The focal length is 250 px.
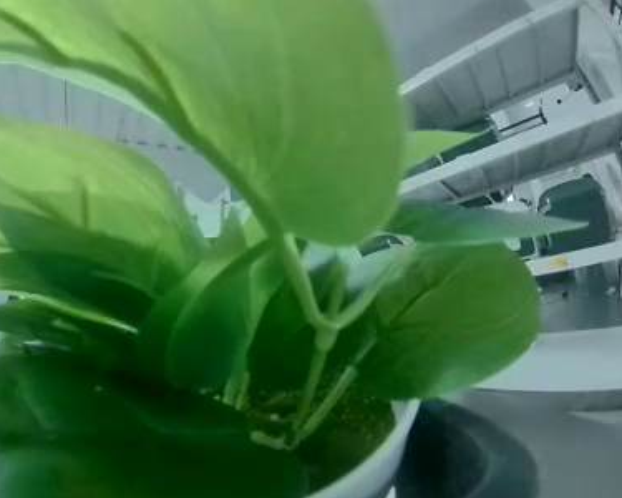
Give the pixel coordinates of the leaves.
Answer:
(179, 87)

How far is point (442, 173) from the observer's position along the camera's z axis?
100.2 cm

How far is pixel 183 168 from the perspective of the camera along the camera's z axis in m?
2.827

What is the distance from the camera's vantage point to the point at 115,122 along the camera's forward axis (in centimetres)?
175.5

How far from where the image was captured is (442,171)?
100.1cm

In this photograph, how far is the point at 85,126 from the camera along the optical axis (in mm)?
1613

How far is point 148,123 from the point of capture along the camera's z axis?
77.85 inches

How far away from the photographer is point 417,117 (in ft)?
4.296

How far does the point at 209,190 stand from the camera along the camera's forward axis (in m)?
3.522

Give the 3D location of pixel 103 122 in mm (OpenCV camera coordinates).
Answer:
(-1851, -1277, 1680)
